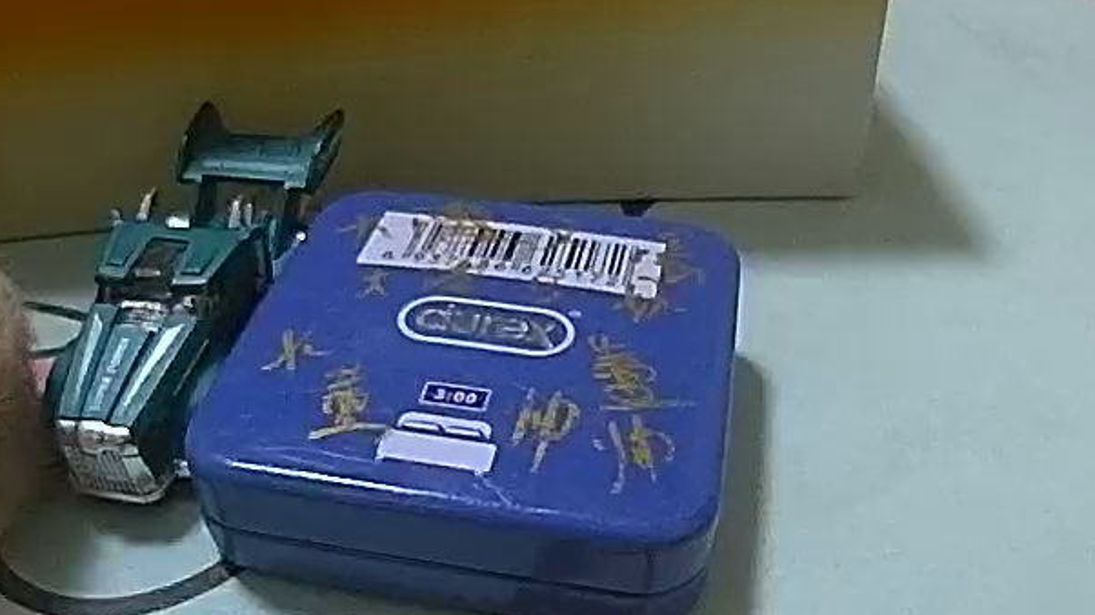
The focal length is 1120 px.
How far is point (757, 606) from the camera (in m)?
0.14
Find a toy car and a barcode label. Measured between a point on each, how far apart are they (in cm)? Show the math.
Toy car: at (184, 284), depth ≈ 15.4 cm
Barcode label: at (415, 242), depth ≈ 16.1 cm
Offset in the image plane ≈ 3.3 cm
Depth offset = 16.1 - 15.4 = 0.7 cm
Distance = √(offset in the image plane² + depth offset²) = √(3.3² + 0.7²) = 3.4 cm
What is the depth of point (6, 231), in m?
0.20
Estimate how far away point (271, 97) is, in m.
0.19
